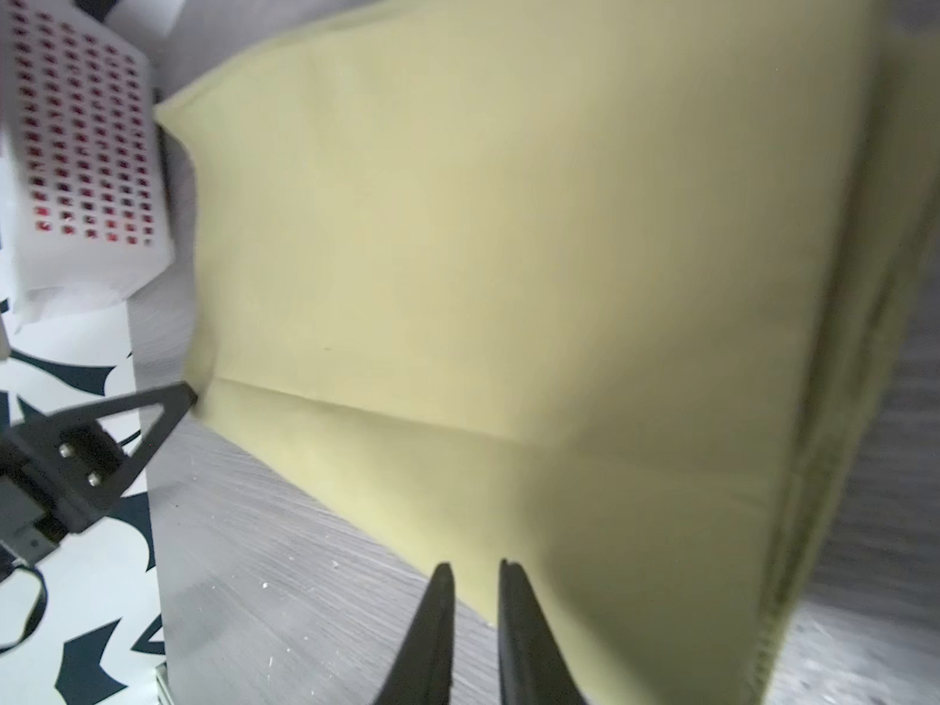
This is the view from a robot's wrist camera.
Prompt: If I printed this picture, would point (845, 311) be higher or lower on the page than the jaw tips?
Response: higher

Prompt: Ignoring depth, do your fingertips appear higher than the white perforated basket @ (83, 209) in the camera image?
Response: no

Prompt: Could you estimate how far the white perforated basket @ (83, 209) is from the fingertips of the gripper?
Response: around 16.9 in

